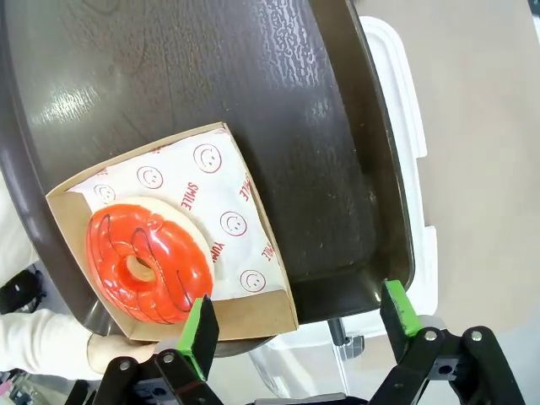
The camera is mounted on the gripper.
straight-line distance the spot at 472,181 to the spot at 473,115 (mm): 94
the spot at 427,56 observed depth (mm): 314
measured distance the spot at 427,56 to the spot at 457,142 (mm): 119
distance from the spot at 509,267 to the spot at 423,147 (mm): 292
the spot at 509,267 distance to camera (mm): 402
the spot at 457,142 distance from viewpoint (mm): 348
